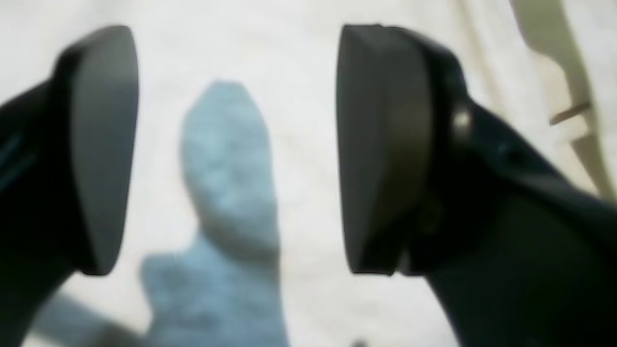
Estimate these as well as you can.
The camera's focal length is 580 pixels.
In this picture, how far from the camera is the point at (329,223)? Estimated at 7.2 in.
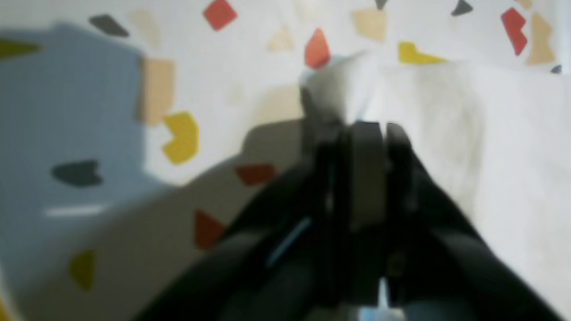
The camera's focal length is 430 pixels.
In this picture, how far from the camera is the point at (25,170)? Estimated at 4.8 in.
